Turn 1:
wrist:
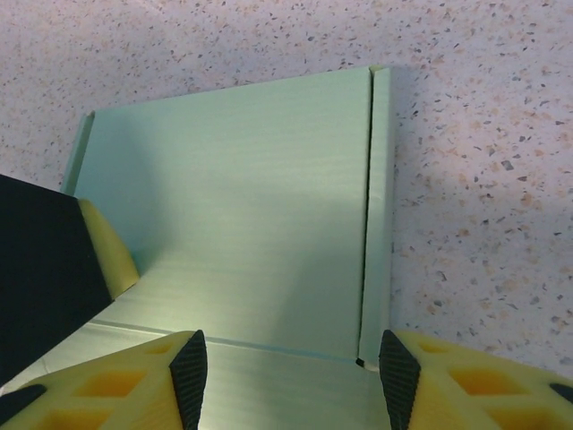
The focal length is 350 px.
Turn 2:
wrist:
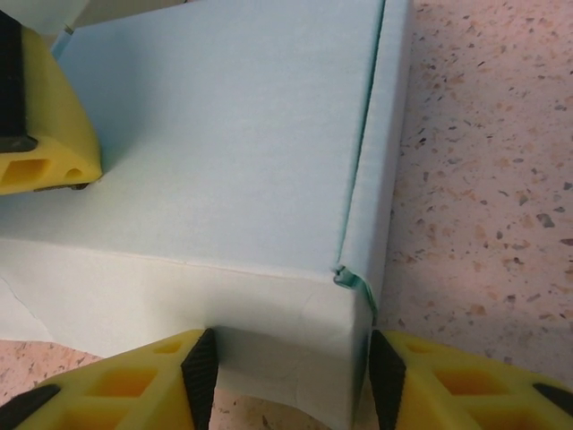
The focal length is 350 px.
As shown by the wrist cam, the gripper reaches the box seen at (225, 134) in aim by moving up.
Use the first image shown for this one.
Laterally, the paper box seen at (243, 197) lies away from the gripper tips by 0.019 m to the left.
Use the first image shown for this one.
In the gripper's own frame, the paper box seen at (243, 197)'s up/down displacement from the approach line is 0.020 m up.
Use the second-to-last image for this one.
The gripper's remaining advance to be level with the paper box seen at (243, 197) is 0.057 m.
